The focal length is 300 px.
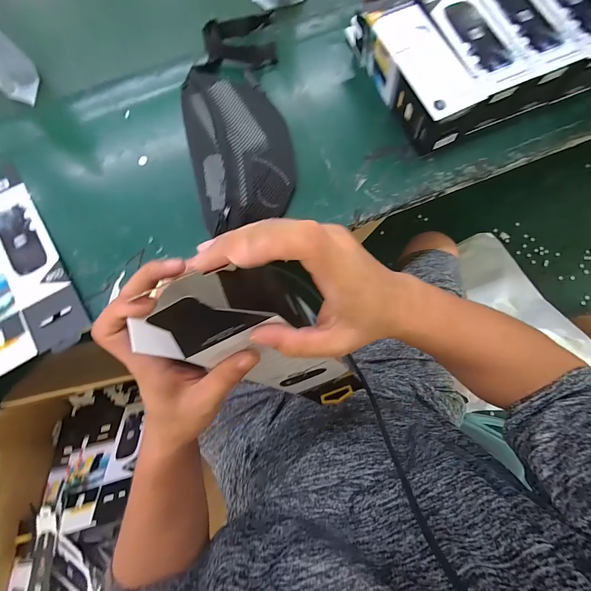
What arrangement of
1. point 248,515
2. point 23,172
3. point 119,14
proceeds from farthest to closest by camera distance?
point 119,14
point 23,172
point 248,515

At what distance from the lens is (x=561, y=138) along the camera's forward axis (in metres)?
0.444

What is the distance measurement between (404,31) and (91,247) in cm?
55.5

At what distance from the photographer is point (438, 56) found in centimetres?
40.8

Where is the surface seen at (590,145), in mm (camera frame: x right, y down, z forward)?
(1246, -633, 1233)

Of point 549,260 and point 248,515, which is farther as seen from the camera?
point 549,260

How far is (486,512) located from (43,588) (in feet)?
2.891

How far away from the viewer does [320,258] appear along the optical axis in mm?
154

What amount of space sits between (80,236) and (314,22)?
1.766 feet

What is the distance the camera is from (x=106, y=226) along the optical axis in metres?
0.469

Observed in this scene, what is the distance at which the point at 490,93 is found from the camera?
1.269 feet

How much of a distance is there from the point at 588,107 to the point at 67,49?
1560 mm

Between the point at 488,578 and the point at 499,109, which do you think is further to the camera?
the point at 499,109

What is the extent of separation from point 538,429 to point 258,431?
387mm

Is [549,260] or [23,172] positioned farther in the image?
[549,260]

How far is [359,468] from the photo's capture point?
13.36 inches

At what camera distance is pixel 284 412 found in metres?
0.504

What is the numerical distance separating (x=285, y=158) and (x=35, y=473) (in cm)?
96.2

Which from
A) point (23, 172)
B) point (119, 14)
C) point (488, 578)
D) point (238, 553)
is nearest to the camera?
point (488, 578)

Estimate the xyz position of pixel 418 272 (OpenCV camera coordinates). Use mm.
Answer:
(246, -45, 592)

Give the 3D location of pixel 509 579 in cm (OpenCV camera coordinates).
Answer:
(13.3, 17.6, 18.3)

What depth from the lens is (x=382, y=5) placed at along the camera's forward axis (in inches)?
17.55

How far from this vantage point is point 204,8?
1.576 m
